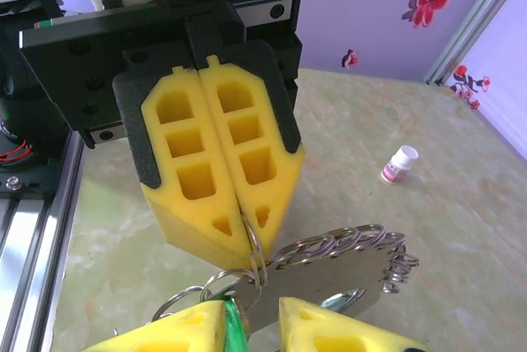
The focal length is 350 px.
Q: Q: lateral offset of the small white vial at pixel [399, 165] from the end effector's fingertips.
a: 20.4 cm right
b: 20.4 cm left
A: a
Q: In the direction the gripper is pointing, how far off is the small white vial at pixel [399, 165]?
a: 233.2 cm
b: 125.0 cm
c: 36.0 cm
d: 67.0 cm
A: c
